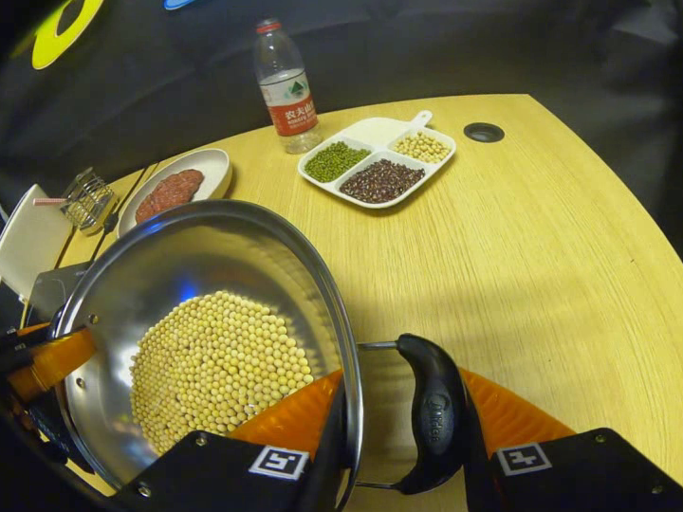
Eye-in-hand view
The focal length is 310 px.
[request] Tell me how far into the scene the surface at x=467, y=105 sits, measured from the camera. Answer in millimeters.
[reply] about 408 mm
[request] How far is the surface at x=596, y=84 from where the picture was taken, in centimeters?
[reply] about 31.3 cm
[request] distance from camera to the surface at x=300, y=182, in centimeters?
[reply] about 37.0 cm
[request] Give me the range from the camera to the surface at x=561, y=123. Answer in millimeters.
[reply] about 330 mm
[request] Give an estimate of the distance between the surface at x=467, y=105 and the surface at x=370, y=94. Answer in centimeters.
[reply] about 16.6 cm
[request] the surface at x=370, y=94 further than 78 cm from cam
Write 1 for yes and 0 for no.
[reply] 0
